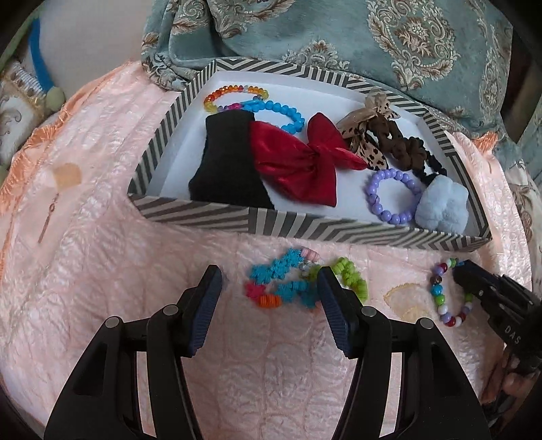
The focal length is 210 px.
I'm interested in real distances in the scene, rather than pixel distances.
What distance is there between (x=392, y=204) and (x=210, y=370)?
0.191m

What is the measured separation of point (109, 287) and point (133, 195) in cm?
6.5

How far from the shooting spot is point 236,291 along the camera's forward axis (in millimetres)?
120

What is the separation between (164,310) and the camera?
7.3 centimetres

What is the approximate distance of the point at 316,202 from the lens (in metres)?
0.145

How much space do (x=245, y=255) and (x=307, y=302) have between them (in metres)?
0.049

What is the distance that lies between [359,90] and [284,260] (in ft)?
0.868

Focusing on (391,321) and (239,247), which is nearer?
(391,321)

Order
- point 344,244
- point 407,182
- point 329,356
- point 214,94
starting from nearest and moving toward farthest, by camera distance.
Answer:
point 329,356, point 344,244, point 407,182, point 214,94

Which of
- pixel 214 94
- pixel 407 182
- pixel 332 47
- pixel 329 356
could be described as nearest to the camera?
pixel 329 356

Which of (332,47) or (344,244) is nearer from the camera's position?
(344,244)

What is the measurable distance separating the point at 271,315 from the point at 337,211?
0.300 feet

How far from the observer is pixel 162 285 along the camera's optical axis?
0.375 feet

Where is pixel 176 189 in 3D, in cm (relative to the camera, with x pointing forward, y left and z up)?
(15.0, 7.1, 2.5)

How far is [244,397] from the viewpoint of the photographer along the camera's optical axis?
8.7 centimetres

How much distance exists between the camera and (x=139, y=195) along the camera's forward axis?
0.107 metres

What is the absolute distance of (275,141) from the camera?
0.145 metres

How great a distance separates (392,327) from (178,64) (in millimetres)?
372

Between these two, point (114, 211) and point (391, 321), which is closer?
point (391, 321)

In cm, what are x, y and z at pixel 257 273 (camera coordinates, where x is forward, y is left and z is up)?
(12.3, 0.7, -3.1)

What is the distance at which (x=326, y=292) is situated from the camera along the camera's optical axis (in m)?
0.101

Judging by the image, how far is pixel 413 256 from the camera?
0.476 feet

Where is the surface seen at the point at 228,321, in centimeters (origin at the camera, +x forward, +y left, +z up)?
(11.0, 2.3, -5.8)
